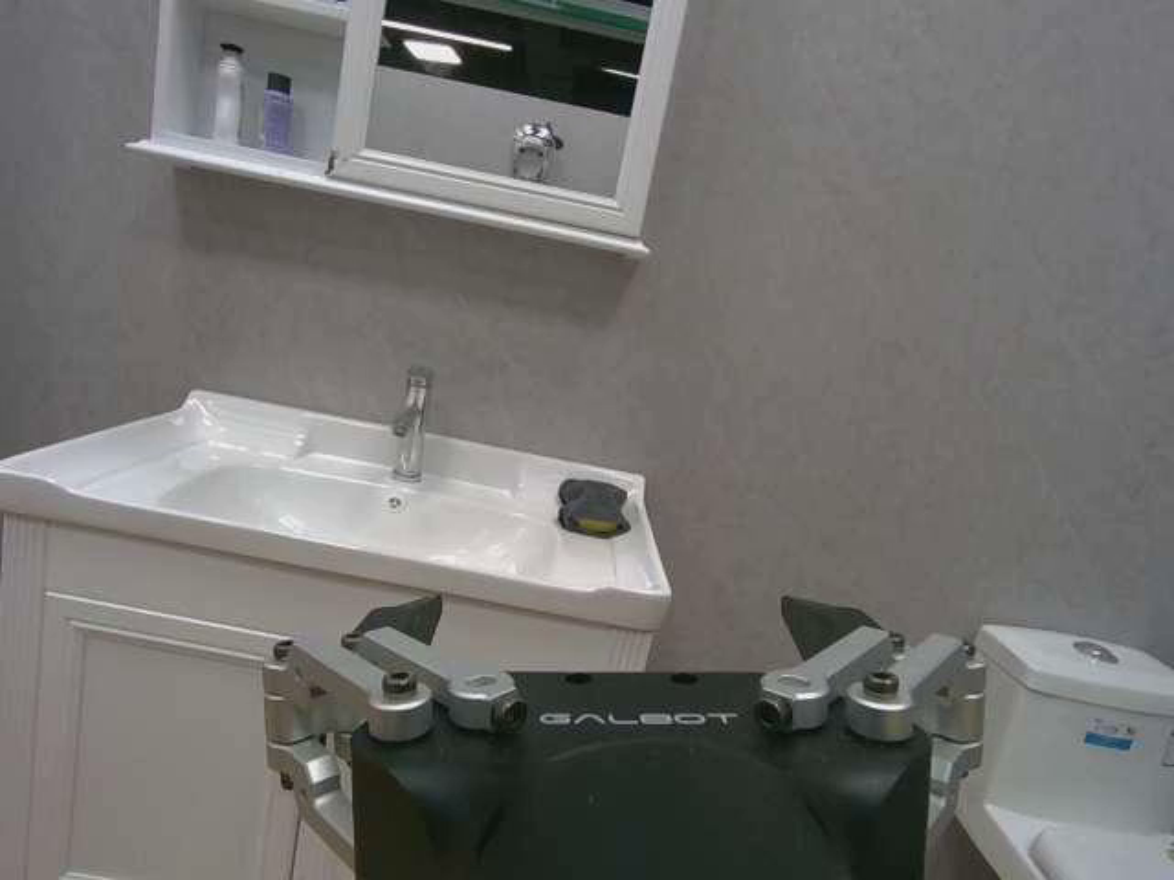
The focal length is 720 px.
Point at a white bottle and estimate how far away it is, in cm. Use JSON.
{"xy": [230, 72], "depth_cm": 103.6}
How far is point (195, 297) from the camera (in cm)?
116.9
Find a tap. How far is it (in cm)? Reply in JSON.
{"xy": [409, 420], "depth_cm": 108.0}
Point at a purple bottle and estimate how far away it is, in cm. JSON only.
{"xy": [276, 105], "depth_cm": 104.9}
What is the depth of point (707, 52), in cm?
106.5
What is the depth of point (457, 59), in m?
1.023
